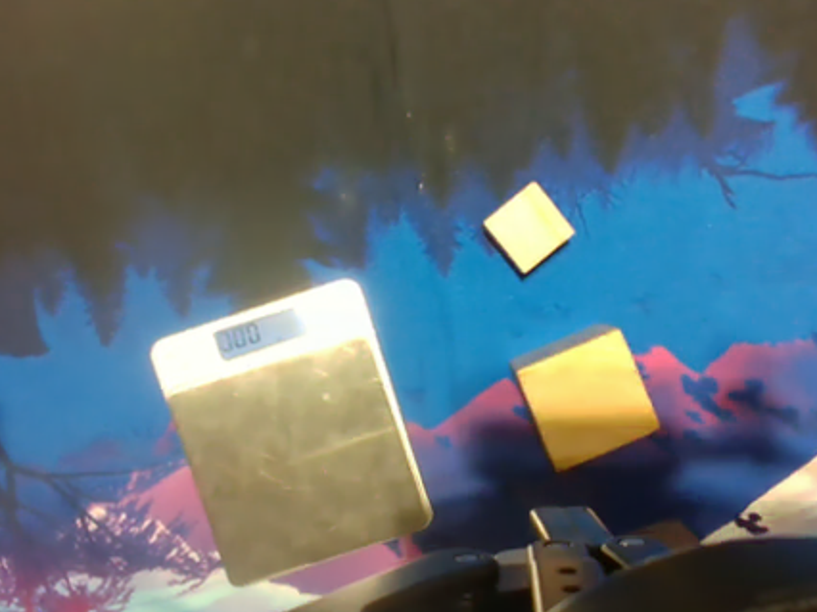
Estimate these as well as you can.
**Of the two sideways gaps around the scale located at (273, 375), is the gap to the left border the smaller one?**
yes

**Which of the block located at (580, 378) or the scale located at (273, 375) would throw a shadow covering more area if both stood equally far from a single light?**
the scale

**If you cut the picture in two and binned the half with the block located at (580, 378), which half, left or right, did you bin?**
right

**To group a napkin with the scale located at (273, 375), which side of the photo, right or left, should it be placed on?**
left

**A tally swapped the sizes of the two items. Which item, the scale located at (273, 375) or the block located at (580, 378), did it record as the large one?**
the block

